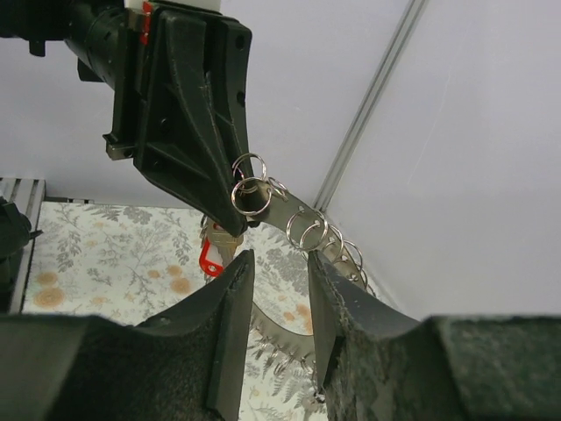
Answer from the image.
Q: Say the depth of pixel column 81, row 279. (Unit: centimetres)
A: The distance from the camera to pixel column 81, row 279 is 56.5 cm.
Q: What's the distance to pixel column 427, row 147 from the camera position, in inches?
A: The distance from the camera to pixel column 427, row 147 is 30.4 in.
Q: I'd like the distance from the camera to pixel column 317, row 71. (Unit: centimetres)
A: From where the picture was taken, pixel column 317, row 71 is about 81.8 cm away.
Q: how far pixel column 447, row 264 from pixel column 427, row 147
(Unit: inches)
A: The actual distance between pixel column 447, row 264 and pixel column 427, row 147 is close to 10.3 in.
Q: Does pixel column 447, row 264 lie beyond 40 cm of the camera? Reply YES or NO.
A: YES
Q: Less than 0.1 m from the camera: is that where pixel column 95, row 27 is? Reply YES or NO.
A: NO
